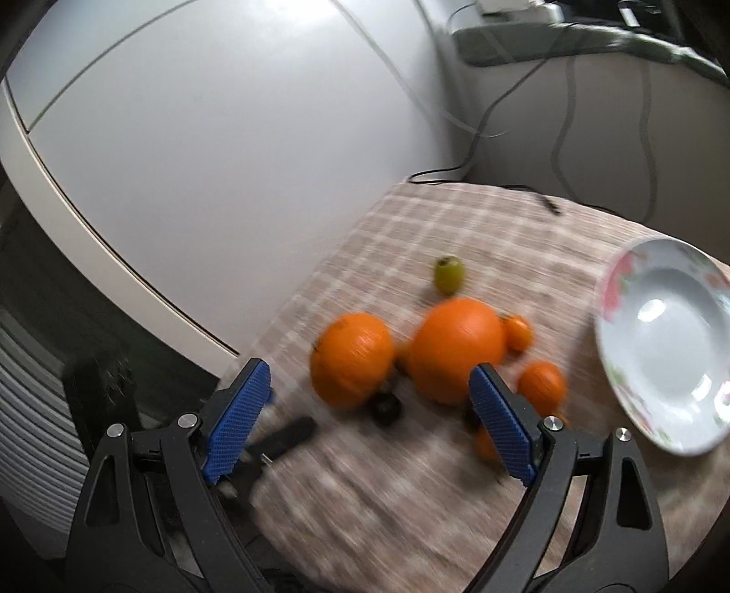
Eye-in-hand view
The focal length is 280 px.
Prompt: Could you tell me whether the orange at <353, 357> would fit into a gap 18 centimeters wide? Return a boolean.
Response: true

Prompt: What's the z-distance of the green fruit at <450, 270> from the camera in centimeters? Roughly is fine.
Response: about 25 centimeters

